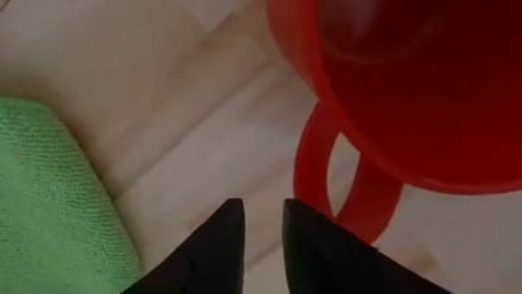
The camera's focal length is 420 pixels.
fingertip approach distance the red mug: 61 mm
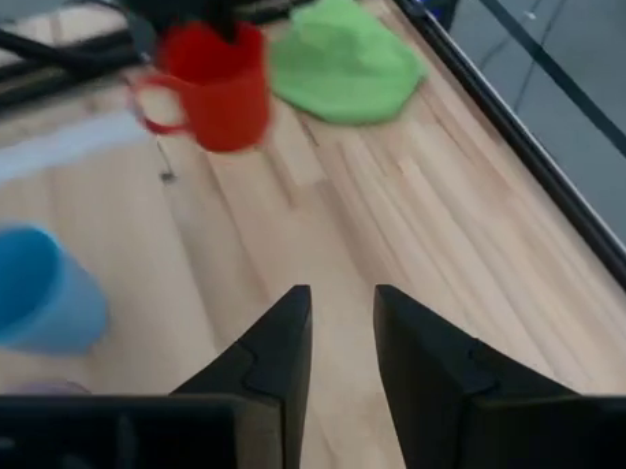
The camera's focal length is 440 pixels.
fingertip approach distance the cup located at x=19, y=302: 198 mm
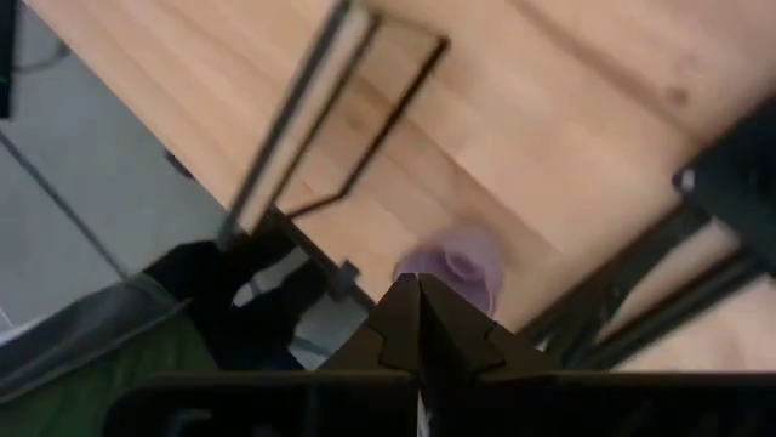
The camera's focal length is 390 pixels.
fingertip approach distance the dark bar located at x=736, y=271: 170 mm
